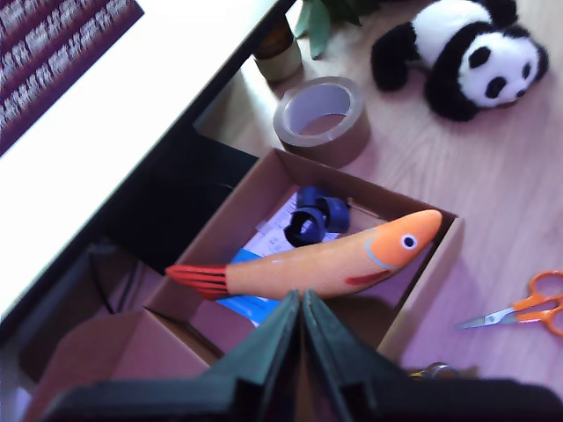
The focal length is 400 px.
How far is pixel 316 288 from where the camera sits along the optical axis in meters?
0.34

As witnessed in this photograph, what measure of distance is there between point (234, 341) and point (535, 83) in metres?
0.41

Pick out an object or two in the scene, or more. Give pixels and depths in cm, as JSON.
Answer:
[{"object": "cardboard box", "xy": [421, 289], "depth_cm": 28.8}, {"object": "fish toy", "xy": [326, 261], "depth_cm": 33.7}]

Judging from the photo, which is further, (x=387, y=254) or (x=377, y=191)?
(x=377, y=191)

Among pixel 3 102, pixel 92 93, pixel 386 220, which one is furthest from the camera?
pixel 386 220

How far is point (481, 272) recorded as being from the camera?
347mm

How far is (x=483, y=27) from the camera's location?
1.370 feet

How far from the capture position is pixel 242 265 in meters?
0.37

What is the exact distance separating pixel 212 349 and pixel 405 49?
1.287ft

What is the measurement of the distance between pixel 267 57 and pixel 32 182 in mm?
338

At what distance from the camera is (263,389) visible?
7.4cm

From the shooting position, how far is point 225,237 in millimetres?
406

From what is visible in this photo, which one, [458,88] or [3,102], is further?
[458,88]

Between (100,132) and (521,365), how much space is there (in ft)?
1.28

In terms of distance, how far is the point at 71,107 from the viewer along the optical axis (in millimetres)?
323

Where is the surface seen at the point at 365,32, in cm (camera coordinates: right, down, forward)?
(10.5, -26.6, 56.6)

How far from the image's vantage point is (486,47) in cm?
39.2

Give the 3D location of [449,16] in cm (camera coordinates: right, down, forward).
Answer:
(17.0, -21.9, 43.1)
